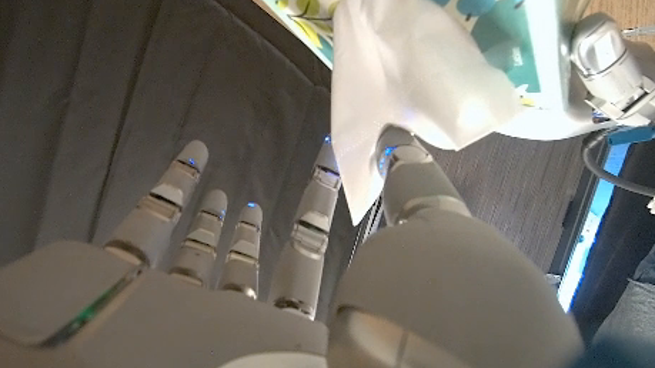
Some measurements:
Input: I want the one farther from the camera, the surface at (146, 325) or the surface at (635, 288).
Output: The surface at (635, 288) is farther.
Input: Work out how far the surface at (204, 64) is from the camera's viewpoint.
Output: Depth: 659 millimeters.
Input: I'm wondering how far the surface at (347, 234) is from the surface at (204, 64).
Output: They're about 614 millimeters apart.
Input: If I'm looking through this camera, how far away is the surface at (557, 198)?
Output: Its depth is about 2018 millimeters.
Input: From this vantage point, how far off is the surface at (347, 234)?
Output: Maybe 1024 millimeters.
